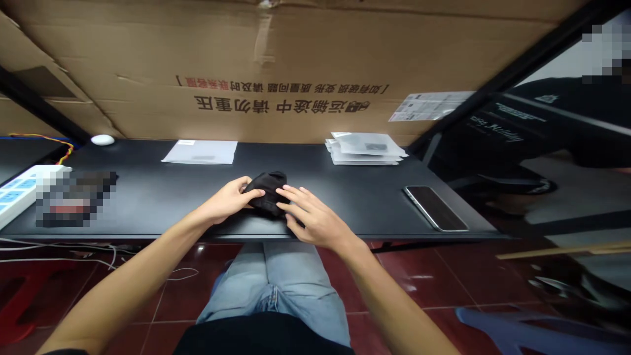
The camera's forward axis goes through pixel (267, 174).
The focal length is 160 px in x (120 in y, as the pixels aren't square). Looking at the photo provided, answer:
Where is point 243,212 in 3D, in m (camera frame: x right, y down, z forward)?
(-0.056, 0.118, 0.369)

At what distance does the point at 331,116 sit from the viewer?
1.530 ft

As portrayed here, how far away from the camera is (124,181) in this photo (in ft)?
1.33

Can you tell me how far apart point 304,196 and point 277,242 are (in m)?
0.22

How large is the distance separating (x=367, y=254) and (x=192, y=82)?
57.6 centimetres

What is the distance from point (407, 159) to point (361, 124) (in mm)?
243

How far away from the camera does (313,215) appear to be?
27.0 centimetres

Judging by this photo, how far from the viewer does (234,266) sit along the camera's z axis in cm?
43.6

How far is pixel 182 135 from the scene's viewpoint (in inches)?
20.50

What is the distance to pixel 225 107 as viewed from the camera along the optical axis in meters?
0.42

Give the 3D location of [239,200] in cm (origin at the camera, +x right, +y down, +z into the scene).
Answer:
(-5.1, 6.2, 28.3)

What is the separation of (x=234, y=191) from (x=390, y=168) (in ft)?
1.74

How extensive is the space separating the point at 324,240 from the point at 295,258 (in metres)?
0.15

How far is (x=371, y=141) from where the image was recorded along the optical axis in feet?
1.53

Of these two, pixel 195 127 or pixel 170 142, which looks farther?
pixel 170 142

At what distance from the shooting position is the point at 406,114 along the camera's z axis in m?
0.47

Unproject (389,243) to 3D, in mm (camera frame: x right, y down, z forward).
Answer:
(562, 422, 728)

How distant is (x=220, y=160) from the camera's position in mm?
458

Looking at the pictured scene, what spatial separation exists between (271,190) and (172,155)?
343 millimetres
